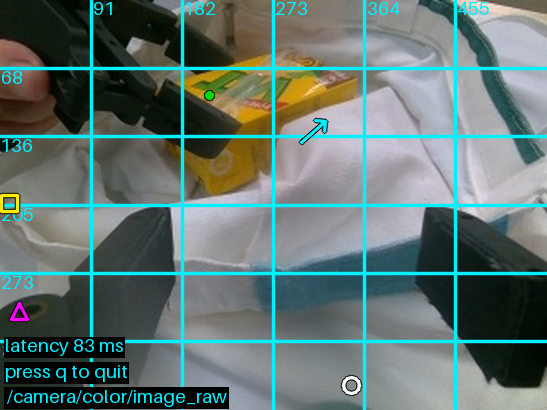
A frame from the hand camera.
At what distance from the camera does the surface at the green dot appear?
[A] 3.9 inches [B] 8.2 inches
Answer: [B]
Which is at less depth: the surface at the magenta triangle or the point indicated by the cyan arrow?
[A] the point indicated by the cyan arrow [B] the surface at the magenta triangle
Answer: [B]
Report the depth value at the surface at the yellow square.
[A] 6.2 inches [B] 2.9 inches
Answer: [A]
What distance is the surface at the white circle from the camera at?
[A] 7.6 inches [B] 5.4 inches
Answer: [B]
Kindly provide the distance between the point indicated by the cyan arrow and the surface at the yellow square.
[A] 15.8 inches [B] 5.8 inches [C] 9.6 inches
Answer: [B]
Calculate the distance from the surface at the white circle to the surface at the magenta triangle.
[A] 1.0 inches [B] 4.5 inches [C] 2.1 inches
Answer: [B]
